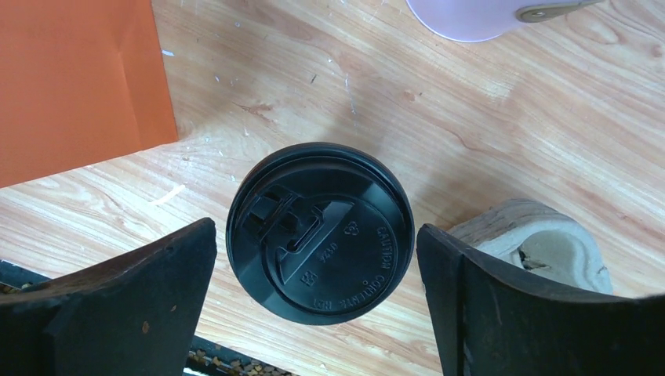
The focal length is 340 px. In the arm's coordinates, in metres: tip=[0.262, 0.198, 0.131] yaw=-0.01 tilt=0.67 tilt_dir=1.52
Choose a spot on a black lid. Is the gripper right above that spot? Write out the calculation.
Black lid: at (321, 233)
Where the gripper would land: (315, 226)
Offset right in the image: about 0.003 m
Offset up in the image: about 0.002 m
Image right, in the arm's axes = (cos(yaw), sin(yaw)) = (cos(-0.01), sin(-0.01)) = (1.000, -0.010)
Image up, in the arm's axes = (-sin(yaw), cos(yaw)) = (0.010, 1.000)
Move = offset right * image right + offset up * image up = 0.003 * (1.000, -0.010) + 0.002 * (0.010, 1.000) = (0.003, 0.002) m
New position = tip + move = (0.262, 0.198) + (0.003, 0.002) = (0.265, 0.200) m
Distance to move = sqrt(0.003^2 + 0.002^2) = 0.004 m
Lined up (within 0.02 m)? 0.004 < 0.02, so yes
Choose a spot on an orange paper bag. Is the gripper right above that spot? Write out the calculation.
Orange paper bag: at (86, 110)
Where the gripper would land: (315, 226)
Offset right in the image: about -0.109 m
Offset up in the image: about 0.053 m
Image right, in the arm's axes = (cos(yaw), sin(yaw)) = (cos(-0.01), sin(-0.01)) = (1.000, -0.010)
Image up, in the arm's axes = (-sin(yaw), cos(yaw)) = (0.010, 1.000)
Move = offset right * image right + offset up * image up = -0.109 * (1.000, -0.010) + 0.053 * (0.010, 1.000) = (-0.108, 0.054) m
New position = tip + move = (0.262, 0.198) + (-0.108, 0.054) = (0.154, 0.252) m
Distance to move = sqrt((-0.108)^2 + 0.054^2) = 0.121 m
Lined up (within 0.02 m)? 0.121 >= 0.02, so no
